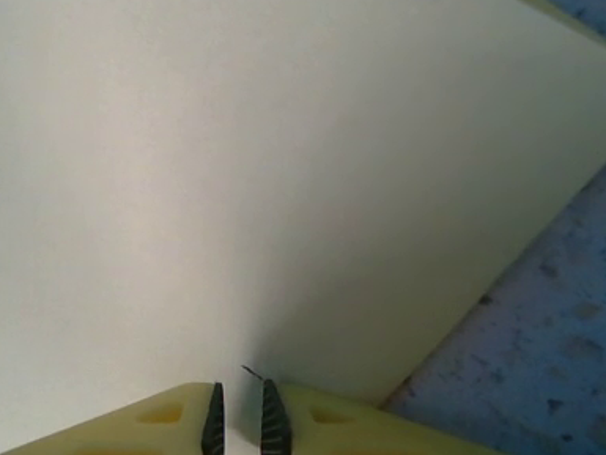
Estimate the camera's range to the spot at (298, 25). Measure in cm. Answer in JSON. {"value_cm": 7.8}
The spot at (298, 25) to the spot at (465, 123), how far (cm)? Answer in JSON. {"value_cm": 2.4}
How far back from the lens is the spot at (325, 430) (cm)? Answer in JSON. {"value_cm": 7.5}
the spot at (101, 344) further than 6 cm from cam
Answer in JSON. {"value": true}
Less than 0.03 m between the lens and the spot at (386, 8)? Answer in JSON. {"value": false}
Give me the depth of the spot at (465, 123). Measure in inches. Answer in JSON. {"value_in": 2.9}
